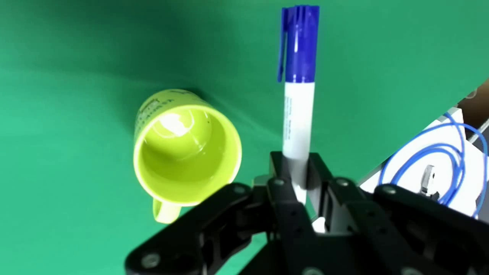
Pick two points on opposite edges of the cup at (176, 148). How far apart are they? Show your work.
Real size ≈ 8.0 cm
Opposite edges: (136, 176), (224, 116)
Size in pixels = √((224 − 136)² + (176 − 116)²) = 107 px
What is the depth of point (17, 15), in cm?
23.1
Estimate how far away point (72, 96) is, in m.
0.26
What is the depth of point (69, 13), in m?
0.24
